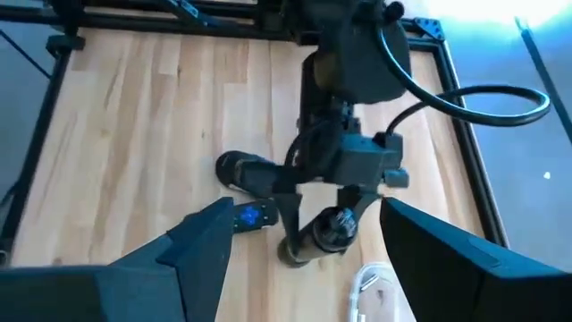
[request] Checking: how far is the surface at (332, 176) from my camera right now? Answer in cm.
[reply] 25.0
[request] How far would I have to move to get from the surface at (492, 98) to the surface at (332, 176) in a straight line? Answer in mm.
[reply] 1826
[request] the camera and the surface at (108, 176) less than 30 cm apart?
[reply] No.
